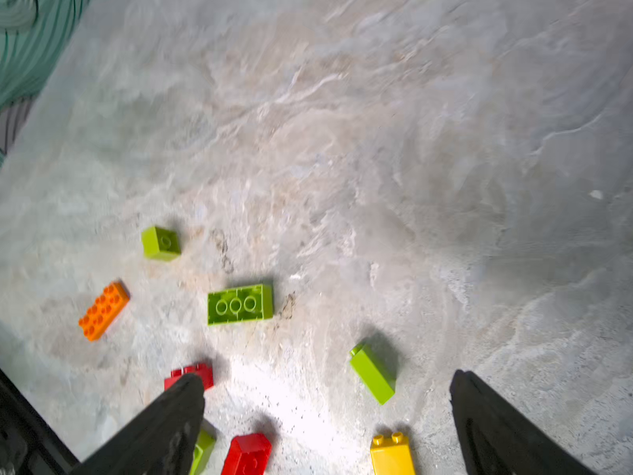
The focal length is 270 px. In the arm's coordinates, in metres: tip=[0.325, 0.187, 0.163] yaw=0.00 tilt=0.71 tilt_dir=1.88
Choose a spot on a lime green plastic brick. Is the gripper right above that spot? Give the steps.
Lime green plastic brick: at (242, 304)
Spot straight below the gripper: (367, 330)
Offset right in the image ≈ -0.122 m
Offset up in the image ≈ 0.020 m
Image right, in the arm's axes = (cos(yaw), sin(yaw)) = (cos(0.00), sin(0.00)) = (1.000, 0.000)
Image up, in the arm's axes = (-sin(yaw), cos(yaw)) = (0.000, 1.000)
Move = offset right × image right + offset up × image up = -0.122 × (1.000, 0.000) + 0.020 × (0.000, 1.000) = (-0.122, 0.020) m
Goal = tip + move = (0.325, 0.187) + (-0.122, 0.020) = (0.203, 0.207) m
Distance to move = √((-0.122)² + 0.020²) = 0.124 m
Lined up (within 0.02 m)? 0.124 ≥ 0.02, so no
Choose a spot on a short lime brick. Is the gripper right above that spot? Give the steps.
Short lime brick: at (160, 240)
Spot straight below the gripper: (367, 330)
Offset right in the image ≈ -0.232 m
Offset up in the image ≈ 0.085 m
Image right, in the arm's axes = (cos(yaw), sin(yaw)) = (cos(0.00), sin(0.00)) = (1.000, 0.000)
Image up, in the arm's axes = (-sin(yaw), cos(yaw)) = (0.000, 1.000)
Move = offset right × image right + offset up × image up = -0.232 × (1.000, 0.000) + 0.085 × (0.000, 1.000) = (-0.232, 0.085) m
Goal = tip + move = (0.325, 0.187) + (-0.232, 0.085) = (0.093, 0.272) m
Distance to move = √((-0.232)² + 0.085²) = 0.247 m
Lined up (within 0.02 m)? 0.247 ≥ 0.02, so no
